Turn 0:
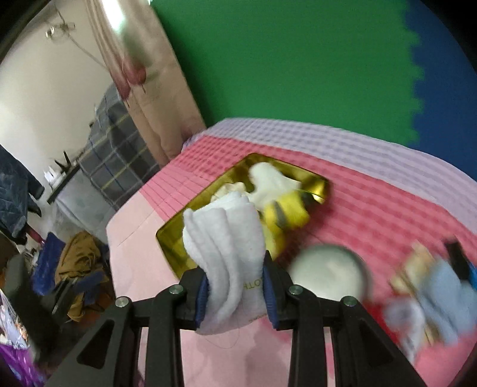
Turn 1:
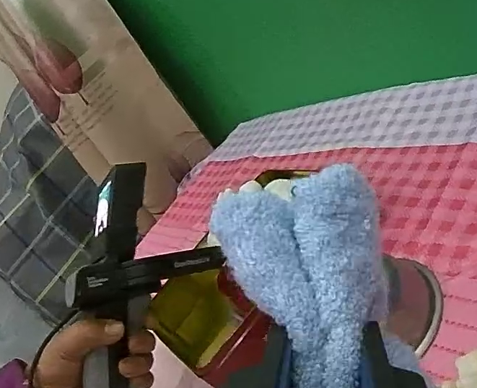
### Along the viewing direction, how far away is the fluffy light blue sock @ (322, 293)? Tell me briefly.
The fluffy light blue sock @ (322, 293) sits about 11.4cm away.

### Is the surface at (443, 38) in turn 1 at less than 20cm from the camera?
no

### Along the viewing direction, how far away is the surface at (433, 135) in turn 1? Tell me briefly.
46.0cm from the camera.

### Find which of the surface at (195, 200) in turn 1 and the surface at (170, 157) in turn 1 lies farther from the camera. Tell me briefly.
Probably the surface at (170, 157) in turn 1.

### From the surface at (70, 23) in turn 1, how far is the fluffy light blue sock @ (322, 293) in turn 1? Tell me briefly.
approx 88.6cm

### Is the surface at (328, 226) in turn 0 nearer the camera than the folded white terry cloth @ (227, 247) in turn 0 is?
no

